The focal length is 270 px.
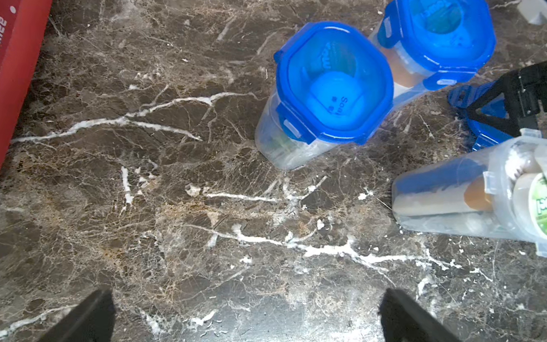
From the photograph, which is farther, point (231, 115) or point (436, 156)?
point (436, 156)

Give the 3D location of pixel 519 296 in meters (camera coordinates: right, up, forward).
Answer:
(0.295, -0.140, 0.370)

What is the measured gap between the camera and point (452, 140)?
0.388 m

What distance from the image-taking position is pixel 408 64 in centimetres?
22.3

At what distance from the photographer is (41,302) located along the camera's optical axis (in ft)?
0.819

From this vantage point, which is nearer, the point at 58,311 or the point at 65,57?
the point at 58,311

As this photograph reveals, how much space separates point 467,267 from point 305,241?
0.670 ft

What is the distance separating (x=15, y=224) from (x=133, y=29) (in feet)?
0.779

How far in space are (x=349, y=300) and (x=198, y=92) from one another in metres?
0.282

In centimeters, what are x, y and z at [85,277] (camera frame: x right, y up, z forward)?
(-19.0, -9.9, 26.1)

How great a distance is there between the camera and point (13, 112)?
242mm

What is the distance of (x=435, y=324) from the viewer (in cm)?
8.4

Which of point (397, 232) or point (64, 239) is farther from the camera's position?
point (397, 232)

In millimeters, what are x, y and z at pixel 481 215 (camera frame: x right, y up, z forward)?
(163, -32, 235)

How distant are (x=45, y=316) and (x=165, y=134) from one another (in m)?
0.202

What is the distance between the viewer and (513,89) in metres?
0.302

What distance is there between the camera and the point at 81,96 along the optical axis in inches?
11.19

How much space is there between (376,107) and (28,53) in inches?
13.19

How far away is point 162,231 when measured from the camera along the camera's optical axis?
0.934ft

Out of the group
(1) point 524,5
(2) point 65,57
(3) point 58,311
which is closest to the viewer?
(3) point 58,311

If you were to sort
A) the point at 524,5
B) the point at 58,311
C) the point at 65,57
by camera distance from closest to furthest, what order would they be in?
the point at 58,311
the point at 65,57
the point at 524,5

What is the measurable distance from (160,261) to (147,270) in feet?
0.049

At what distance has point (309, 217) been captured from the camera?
1.064ft
